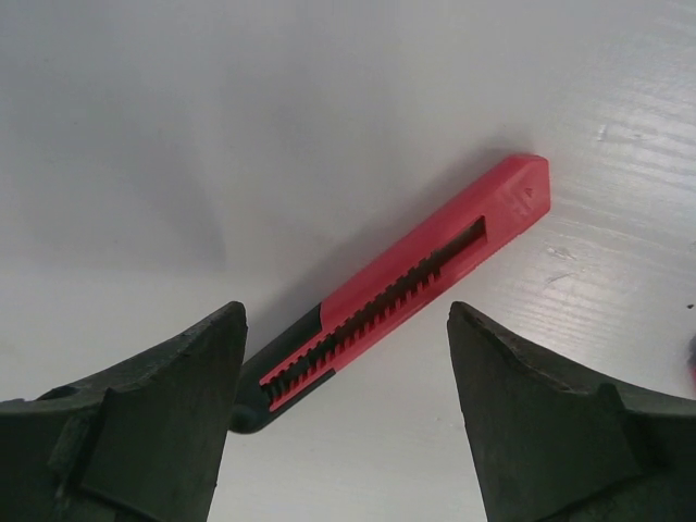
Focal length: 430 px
(1) What's the length of the vector from the point at (129, 333) to the point at (630, 392) (mm)?
Solution: 181 mm
(2) Give an estimate of the distance between the point at (504, 385) and the point at (73, 270). Give it in mm.
Solution: 166 mm
(3) What's the spatial distance between the point at (305, 343) and the point at (488, 382) (mm)?
Solution: 76 mm
(4) If I'm looking through this camera, how far away is the point at (488, 382) (mm)?
Solution: 106 mm
(5) I'd like the distance from the camera to the point at (630, 392). Give it in mm.
Solution: 74 mm
(6) What is the distance between the camera and the point at (512, 190) (mm)?
Solution: 133 mm
(7) Estimate depth: the point at (305, 343). Give it in mm.
Solution: 162 mm
(8) the depth at the point at (129, 333) (mm)?
Solution: 182 mm
